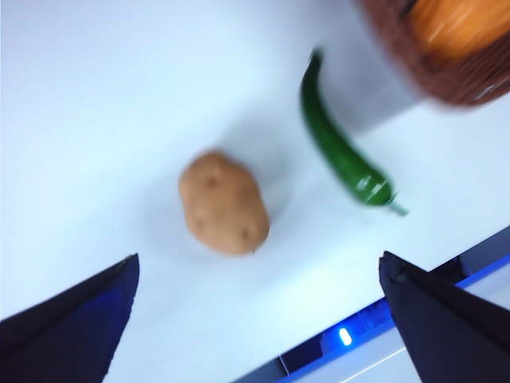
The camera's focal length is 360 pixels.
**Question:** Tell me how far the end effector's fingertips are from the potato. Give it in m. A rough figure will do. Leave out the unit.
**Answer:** 0.13

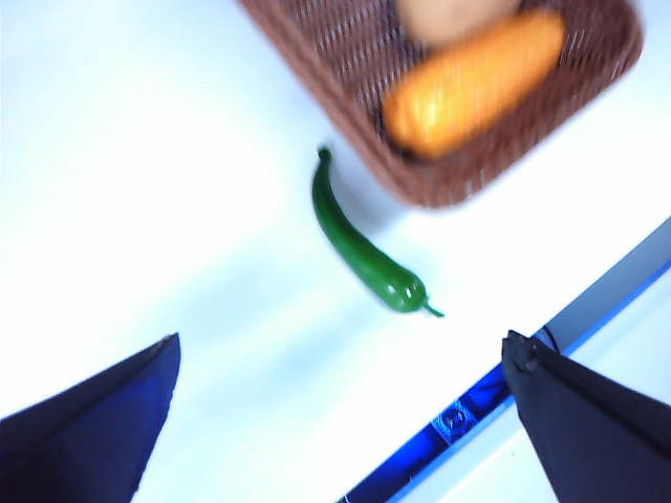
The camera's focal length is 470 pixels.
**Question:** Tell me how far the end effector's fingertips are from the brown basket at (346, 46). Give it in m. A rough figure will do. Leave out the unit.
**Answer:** 0.30

